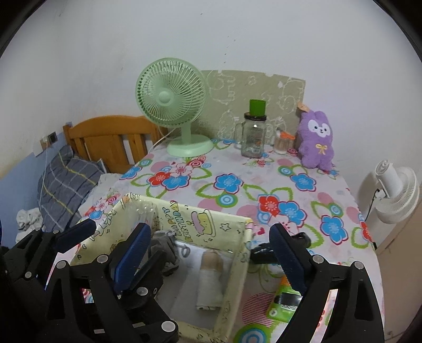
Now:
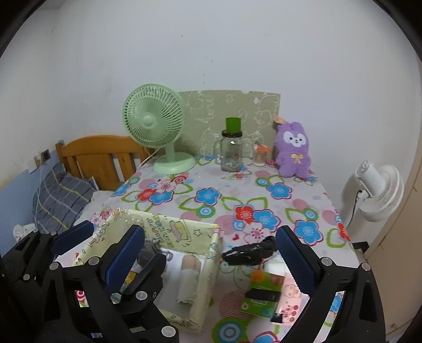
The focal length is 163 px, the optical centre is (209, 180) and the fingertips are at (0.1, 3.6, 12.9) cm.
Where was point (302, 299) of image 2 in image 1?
[327, 303]
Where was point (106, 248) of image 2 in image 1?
[113, 244]
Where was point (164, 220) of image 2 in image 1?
[184, 210]
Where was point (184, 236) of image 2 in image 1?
[207, 230]
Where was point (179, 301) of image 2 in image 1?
[199, 308]
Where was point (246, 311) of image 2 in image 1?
[273, 317]
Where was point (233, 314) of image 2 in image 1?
[257, 320]
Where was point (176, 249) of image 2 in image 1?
[195, 244]
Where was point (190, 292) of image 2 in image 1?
[211, 296]
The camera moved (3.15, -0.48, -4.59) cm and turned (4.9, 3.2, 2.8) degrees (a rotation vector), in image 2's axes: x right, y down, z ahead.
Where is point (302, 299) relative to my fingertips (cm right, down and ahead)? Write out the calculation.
Same point in image 1: (327, 303)
Lens distortion: too large to triangulate
Depth by eye ≈ 18.8 cm
Right of the camera ≈ 15.9 cm
Down from the camera ≈ 20.3 cm
Offset = (right, down, depth) - fingertips = (15.9, 20.3, 18.8) - (0.1, 3.6, 12.9) = (15.8, 16.7, 5.9) cm
Is that point where the fingertips would close? no
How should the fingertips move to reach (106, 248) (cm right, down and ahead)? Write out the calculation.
Same point in image 1: (113, 244)
Lens distortion: too large to triangulate
Depth by eye ≈ 22.9 cm
Right of the camera ≈ -18.4 cm
Down from the camera ≈ 12.0 cm
Offset = (right, down, depth) - fingertips = (-18.4, 12.0, 22.9) - (0.1, 3.6, 12.9) = (-18.5, 8.4, 10.0) cm
Is that point where the fingertips would close? no
